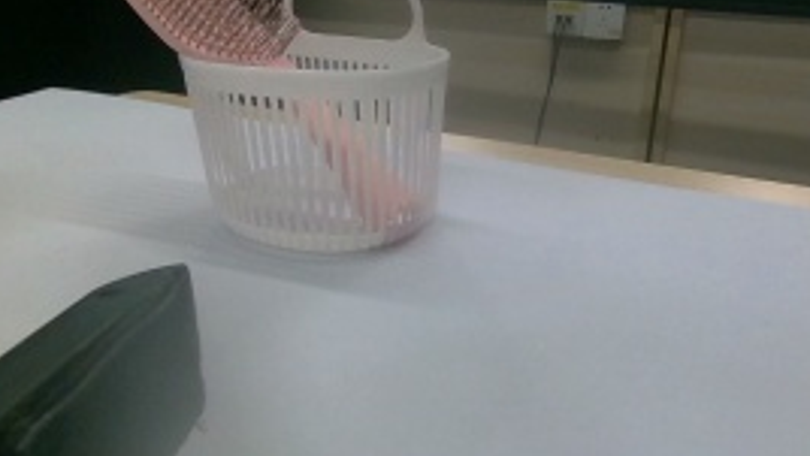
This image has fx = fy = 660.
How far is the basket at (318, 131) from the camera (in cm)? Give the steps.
Physical span: about 12.8 cm
Edge pixels: (196, 133), (444, 78)
Apparent span = sqrt((444 - 196)^2 + (133 - 78)^2) = 254 px
Distance = focal length * physical span / apparent span = 660 * 12.8 / 254 = 33.3 cm
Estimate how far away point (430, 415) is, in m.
0.23
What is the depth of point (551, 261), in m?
0.33
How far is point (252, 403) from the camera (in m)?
0.24
